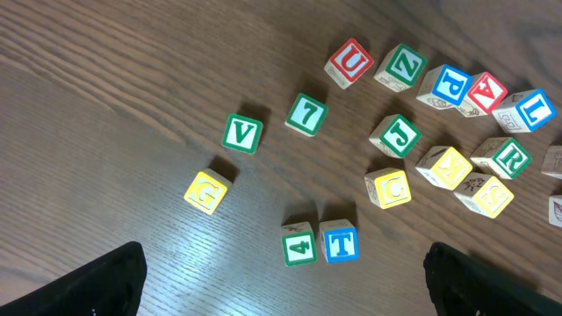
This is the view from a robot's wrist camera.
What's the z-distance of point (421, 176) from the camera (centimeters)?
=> The distance from the camera to point (421, 176) is 29.4 cm.
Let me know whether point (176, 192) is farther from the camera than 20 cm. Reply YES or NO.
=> YES.
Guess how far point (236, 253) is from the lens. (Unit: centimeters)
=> In this image, the depth of point (236, 253) is roughly 29.3 cm.
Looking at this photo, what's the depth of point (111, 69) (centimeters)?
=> Looking through the camera, point (111, 69) is about 27.9 cm away.
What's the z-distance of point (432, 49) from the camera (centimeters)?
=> In camera coordinates, point (432, 49) has a depth of 28.7 cm.
